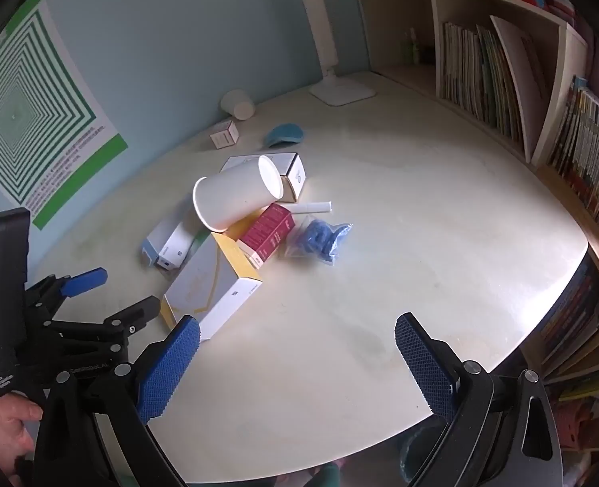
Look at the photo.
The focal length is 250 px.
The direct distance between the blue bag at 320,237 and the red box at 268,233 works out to 5.8 cm.
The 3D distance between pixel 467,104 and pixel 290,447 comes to 61.2 cm.
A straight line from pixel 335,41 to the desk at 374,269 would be 60.4 cm long.
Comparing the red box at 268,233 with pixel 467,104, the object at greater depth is pixel 467,104.
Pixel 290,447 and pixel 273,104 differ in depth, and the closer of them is pixel 290,447.
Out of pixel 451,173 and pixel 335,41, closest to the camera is pixel 451,173.
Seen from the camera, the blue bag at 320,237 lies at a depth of 26.5 cm.
